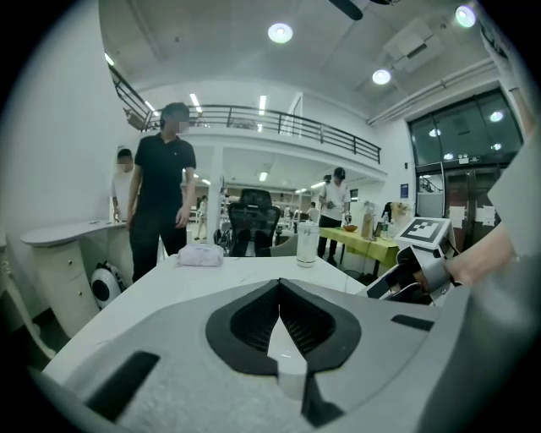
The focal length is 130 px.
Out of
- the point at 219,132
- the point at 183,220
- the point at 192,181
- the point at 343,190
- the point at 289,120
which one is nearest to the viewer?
the point at 183,220

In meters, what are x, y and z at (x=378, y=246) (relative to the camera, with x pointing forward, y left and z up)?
(1.007, -0.993, -0.285)

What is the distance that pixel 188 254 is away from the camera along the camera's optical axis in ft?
1.32

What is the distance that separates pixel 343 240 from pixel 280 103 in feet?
19.50

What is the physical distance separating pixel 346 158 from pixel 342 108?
235.4cm

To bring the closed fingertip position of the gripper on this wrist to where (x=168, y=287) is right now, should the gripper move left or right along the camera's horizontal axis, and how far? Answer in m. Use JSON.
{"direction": "left", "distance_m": 0.299}

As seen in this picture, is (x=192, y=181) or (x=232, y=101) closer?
(x=192, y=181)

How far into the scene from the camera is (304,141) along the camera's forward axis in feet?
9.68

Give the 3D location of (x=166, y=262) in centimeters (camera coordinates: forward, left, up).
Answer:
(39.4, 41.9, -17.9)

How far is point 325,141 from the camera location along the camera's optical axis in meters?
3.38

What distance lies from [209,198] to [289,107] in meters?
5.23

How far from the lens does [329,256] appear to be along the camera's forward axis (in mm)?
2357

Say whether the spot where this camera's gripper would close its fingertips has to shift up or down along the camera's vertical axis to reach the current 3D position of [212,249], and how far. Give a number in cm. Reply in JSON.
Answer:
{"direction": "down", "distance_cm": 7.0}

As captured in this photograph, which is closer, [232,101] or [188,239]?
[188,239]

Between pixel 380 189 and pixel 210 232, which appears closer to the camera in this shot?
pixel 210 232

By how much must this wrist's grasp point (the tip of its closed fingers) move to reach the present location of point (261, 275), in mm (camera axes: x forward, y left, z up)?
(314, 52, -152)

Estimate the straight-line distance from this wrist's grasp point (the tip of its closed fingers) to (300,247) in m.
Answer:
0.42

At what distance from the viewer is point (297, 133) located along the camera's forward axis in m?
3.08

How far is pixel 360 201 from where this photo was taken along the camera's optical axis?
4566 mm

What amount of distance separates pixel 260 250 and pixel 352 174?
4.35 metres

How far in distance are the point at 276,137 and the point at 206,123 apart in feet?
6.54

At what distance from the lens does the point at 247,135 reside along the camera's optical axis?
2682mm

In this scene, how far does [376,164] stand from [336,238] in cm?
386.2

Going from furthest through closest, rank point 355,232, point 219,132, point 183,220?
point 219,132 > point 355,232 > point 183,220

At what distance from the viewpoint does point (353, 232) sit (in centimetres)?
176.2

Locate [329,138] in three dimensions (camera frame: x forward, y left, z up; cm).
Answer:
(337.6, -168.4, 240.1)

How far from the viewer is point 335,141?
3.46 meters
